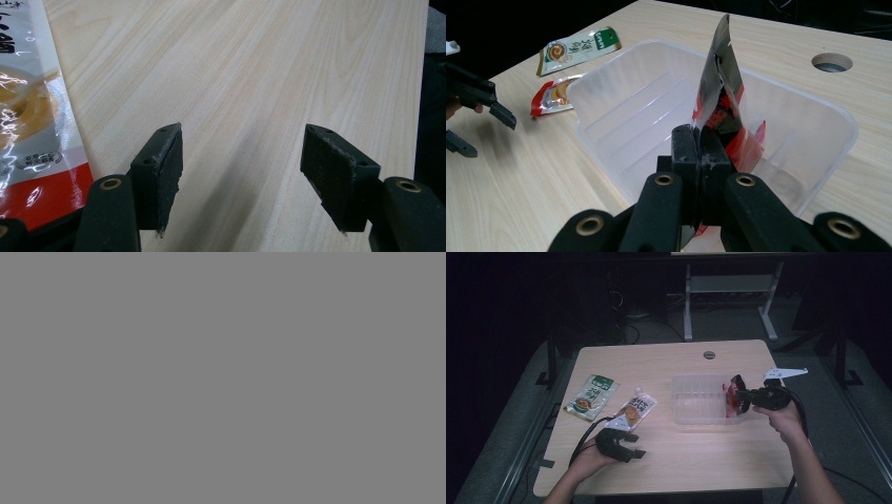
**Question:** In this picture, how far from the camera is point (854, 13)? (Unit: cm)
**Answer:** 116.0 cm

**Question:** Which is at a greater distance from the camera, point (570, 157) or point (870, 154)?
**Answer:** point (570, 157)

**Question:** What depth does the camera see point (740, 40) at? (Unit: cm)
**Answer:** 41.3 cm

